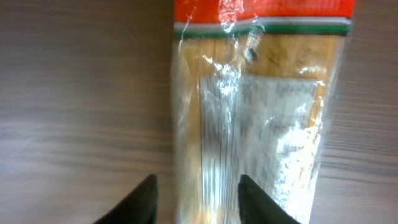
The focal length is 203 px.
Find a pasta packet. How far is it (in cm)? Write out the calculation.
Location: (254, 125)
Opposite edges: (172, 111), (325, 111)
Span in pixels = 325 - 172 = 153 px
True span ≈ 9.7 cm
Depth = focal length × true span / span in pixels = 203 × 9.7 / 153 = 12.9 cm
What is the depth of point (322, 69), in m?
0.115
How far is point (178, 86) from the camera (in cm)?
12.1
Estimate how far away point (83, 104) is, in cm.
13.0
